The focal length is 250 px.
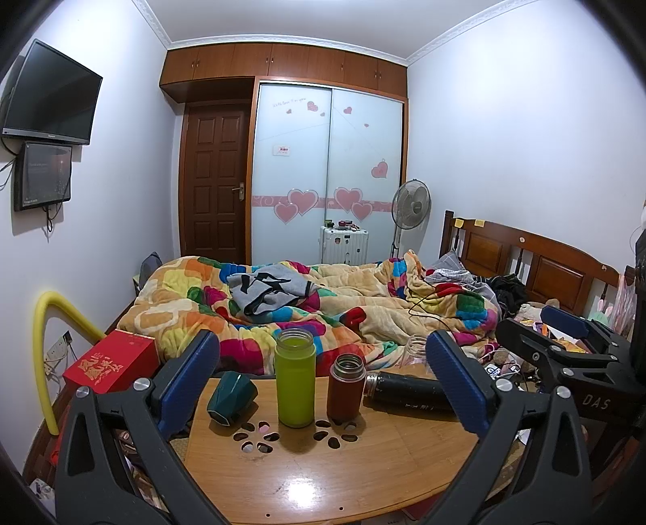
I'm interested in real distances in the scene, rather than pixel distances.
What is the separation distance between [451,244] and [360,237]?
28.41 inches

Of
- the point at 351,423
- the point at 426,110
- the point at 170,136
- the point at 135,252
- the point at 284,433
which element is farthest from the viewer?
the point at 170,136

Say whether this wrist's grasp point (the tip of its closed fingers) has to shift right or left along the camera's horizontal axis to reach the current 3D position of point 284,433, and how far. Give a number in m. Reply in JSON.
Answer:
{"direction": "left", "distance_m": 0.065}

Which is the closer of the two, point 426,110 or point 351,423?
point 351,423

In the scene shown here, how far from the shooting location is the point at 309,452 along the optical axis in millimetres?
303

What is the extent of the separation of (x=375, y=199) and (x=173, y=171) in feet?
7.467

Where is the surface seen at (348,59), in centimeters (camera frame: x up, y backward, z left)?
(200.3, -185.6, -25.5)

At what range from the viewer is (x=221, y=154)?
2446mm

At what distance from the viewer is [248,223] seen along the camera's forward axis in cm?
216.8

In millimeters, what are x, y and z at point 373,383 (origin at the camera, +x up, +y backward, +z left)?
(-224, -410, -92)

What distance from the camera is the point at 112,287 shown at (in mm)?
1265

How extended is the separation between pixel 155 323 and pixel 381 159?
7.540ft

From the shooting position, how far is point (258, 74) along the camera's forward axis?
5.719 feet

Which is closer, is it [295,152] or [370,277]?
[370,277]

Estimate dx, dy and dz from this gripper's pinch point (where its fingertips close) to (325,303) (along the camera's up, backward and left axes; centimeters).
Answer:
(-12.7, -81.6, -0.9)

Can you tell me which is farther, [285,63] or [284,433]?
[285,63]

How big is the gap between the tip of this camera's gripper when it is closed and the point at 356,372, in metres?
0.263

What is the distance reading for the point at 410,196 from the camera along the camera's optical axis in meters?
1.859

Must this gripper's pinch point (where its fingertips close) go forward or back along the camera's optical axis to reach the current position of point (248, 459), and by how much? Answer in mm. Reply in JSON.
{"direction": "forward", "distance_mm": 144}

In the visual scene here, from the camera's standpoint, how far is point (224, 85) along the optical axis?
1839mm

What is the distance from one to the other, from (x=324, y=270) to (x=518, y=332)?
126.4 cm

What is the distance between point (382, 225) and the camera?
243.2 cm

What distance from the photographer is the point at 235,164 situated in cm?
251.3

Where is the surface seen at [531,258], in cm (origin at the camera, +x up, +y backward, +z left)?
(1.2, -100.5, -114.4)

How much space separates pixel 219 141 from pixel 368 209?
1.812 m

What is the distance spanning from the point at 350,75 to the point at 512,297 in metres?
2.303

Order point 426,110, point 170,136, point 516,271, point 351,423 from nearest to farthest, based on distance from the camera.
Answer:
point 351,423 < point 516,271 < point 426,110 < point 170,136
